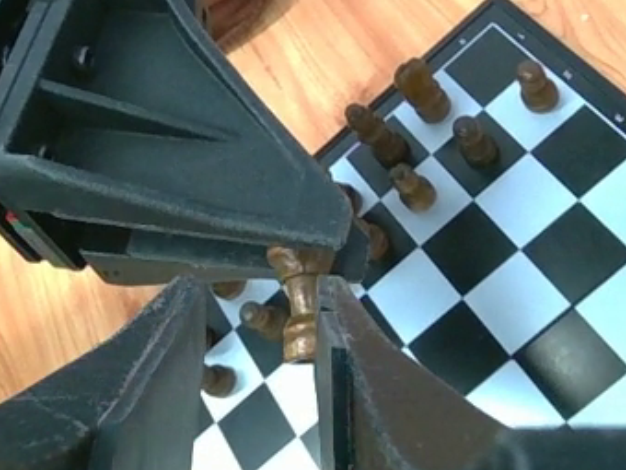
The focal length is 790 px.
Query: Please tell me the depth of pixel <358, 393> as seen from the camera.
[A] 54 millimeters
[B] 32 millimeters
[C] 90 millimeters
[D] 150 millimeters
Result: [C]
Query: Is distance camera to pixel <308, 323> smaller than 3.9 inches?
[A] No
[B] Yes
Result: [A]
